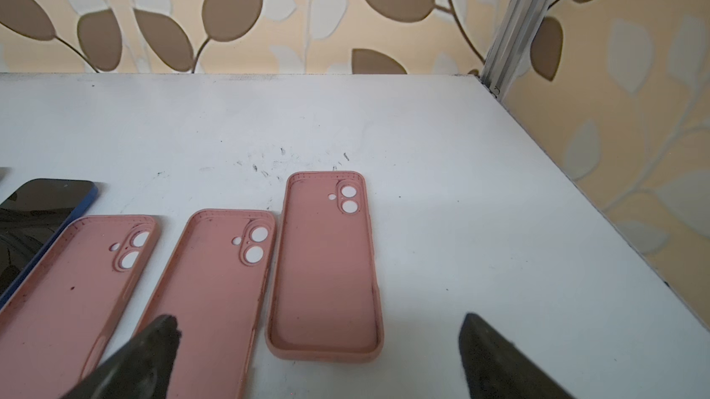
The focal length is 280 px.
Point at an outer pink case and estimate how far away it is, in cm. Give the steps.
Position in the image: (324, 265)
Opposite edges: (324, 171), (324, 361)
Size in the image = 361 - 171 = 190 px
Actual size ≈ 15.3 cm
Distance from the camera = focal length · actual size / size in the image = 280 · 15.3 / 190 = 22.5 cm
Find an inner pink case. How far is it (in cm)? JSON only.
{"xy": [33, 304], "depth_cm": 19.4}
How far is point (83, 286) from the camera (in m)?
0.203
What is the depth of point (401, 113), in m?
0.375
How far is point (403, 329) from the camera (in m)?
0.185
